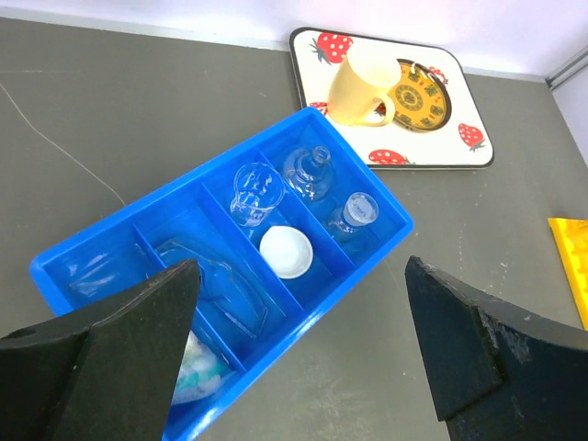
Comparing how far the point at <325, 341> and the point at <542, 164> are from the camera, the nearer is the point at <325, 341>.
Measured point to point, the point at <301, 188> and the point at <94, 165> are 0.25 meters apart.
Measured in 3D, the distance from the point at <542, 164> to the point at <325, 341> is 0.57 meters.
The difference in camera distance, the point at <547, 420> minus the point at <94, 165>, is -0.36 meters.
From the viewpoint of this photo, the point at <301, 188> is 0.44 meters away.
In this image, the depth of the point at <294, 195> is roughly 0.43 meters.
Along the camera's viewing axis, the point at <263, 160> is 0.43 meters out.
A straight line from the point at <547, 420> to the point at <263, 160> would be 0.39 meters long.
